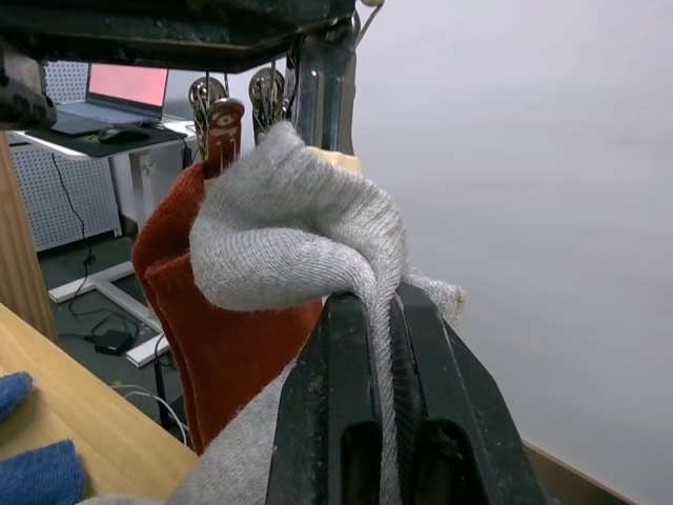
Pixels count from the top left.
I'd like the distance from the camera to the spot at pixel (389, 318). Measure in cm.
7.9
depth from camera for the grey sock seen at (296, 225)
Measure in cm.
9.1
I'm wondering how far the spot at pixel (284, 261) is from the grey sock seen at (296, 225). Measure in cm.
1.1
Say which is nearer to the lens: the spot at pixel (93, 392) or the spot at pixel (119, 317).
spot at pixel (93, 392)
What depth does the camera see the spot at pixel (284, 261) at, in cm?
8.4
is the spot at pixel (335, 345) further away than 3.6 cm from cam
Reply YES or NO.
YES
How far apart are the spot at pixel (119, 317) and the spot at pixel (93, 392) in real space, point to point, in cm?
116.4
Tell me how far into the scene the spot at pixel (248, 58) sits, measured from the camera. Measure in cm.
9.8
